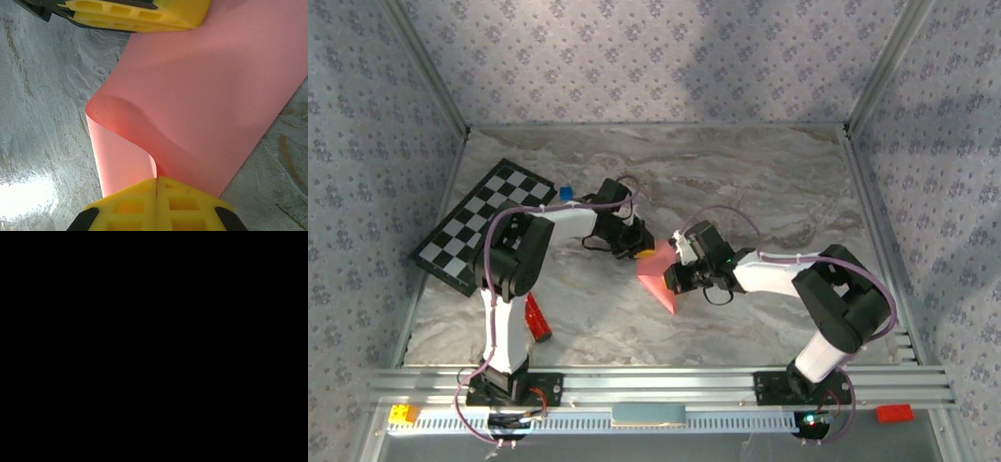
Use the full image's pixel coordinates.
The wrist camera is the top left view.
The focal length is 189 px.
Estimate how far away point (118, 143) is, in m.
0.126
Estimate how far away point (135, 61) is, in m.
0.122
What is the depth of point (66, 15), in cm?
8.8
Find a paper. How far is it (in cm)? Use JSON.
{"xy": [207, 92], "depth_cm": 9.8}
